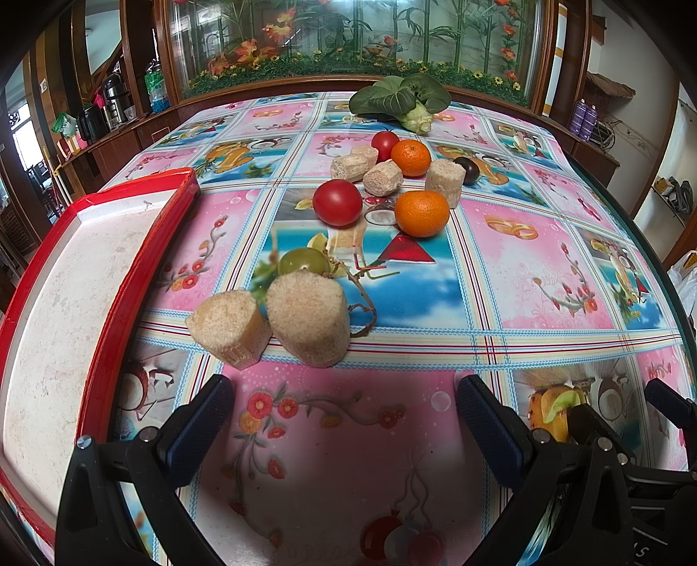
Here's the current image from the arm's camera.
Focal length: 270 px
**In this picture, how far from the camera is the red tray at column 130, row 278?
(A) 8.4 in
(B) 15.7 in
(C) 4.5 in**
(C) 4.5 in

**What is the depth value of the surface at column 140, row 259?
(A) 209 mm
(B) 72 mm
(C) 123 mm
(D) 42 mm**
(C) 123 mm

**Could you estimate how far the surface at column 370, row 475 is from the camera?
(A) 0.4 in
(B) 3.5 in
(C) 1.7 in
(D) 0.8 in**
(B) 3.5 in

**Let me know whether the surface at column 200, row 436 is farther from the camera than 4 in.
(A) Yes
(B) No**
(B) No

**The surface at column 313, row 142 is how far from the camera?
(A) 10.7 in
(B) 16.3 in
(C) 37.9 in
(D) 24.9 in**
(A) 10.7 in

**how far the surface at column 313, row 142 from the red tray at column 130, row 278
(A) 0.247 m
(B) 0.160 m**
(A) 0.247 m

